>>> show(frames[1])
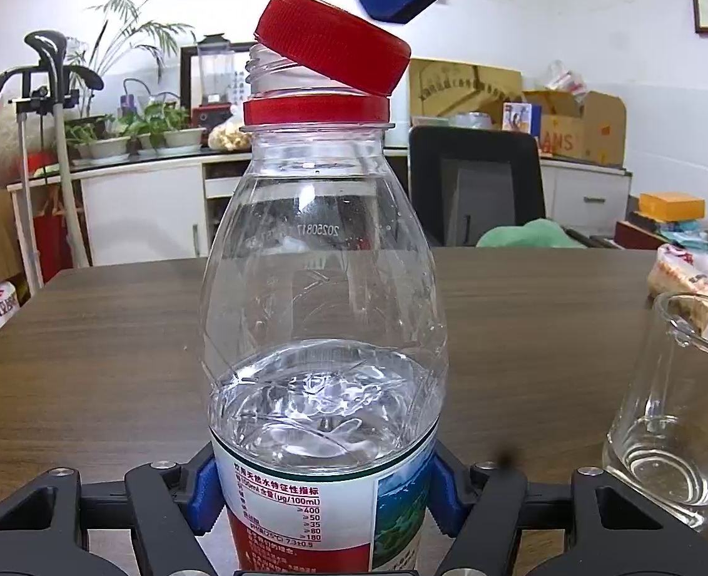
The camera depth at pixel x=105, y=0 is 156.5 centimeters.
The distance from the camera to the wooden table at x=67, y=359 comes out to 30.2 centimeters.
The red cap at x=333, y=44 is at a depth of 7.1 centimeters.
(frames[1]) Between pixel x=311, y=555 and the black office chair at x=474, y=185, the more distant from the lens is the black office chair at x=474, y=185.
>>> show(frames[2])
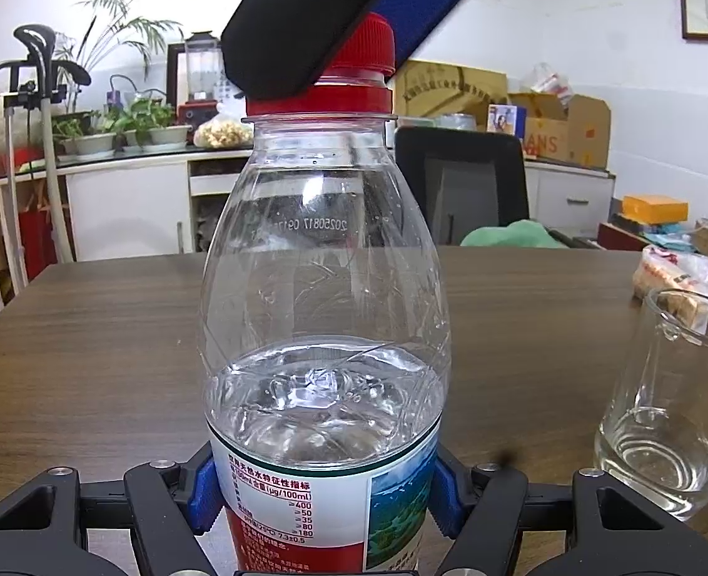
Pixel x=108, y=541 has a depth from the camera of 15.4 centimeters.
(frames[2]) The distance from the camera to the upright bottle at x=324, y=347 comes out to 8.3 centimeters.
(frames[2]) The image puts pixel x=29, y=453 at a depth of 19.6 centimeters.
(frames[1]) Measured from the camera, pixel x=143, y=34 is 153.4 centimeters away.
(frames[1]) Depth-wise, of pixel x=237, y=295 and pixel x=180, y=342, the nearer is pixel x=237, y=295.
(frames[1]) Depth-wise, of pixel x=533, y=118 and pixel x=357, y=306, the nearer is pixel x=357, y=306.
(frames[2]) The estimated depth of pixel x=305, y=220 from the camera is 8.0 centimeters.
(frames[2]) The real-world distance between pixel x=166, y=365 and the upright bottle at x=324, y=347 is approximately 24.6 centimeters.
